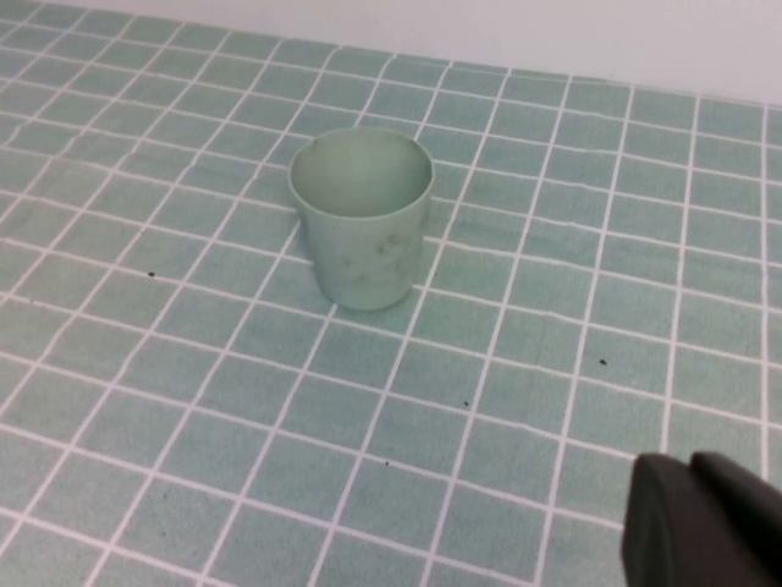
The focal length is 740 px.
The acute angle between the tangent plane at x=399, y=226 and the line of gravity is 7 deg.
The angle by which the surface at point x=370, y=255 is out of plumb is 10 deg.
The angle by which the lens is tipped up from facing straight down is 42 deg.
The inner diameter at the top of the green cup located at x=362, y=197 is 72mm.
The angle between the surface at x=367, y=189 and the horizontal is 81 deg.
